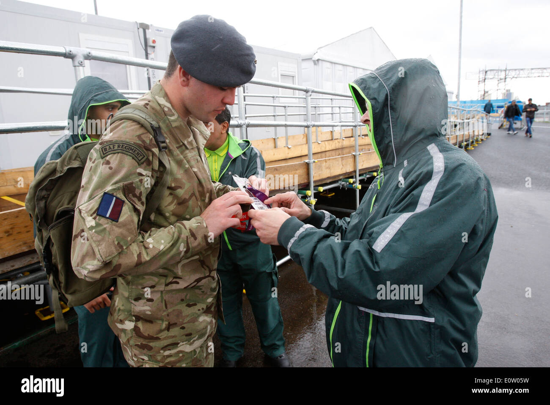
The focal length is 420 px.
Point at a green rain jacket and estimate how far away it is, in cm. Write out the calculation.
Position in the image: (403, 235)
Edge pixels: (394, 365), (416, 59)
Size in pixels = √((416 − 394)² + (365 − 59)²) = 307 px
True size ≈ 86.9 cm
Depth = focal length × true size / size in pixels = 420 × 86.9 / 307 = 118.9 cm
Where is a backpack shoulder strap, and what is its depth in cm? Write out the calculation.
Position in the image: (161, 145)
Edge pixels: (137, 104), (160, 202)
Size in pixels = √((160 − 137)² + (202 − 104)²) = 101 px
True size ≈ 26.8 cm
Depth = focal length × true size / size in pixels = 420 × 26.8 / 101 = 111.4 cm
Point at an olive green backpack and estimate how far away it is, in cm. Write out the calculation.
Position in the image: (61, 215)
Edge pixels: (56, 331), (125, 106)
Size in pixels = √((125 − 56)² + (331 − 106)²) = 235 px
True size ≈ 67.5 cm
Depth = focal length × true size / size in pixels = 420 × 67.5 / 235 = 120.6 cm
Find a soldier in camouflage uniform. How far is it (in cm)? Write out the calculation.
Position in the image: (181, 217)
Edge pixels: (140, 366), (195, 16)
Size in pixels = √((195 − 140)² + (366 − 16)²) = 354 px
True size ≈ 100.0 cm
Depth = focal length × true size / size in pixels = 420 × 100.0 / 354 = 118.6 cm
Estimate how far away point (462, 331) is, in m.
1.218
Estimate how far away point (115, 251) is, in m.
1.046
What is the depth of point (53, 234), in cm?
117.1
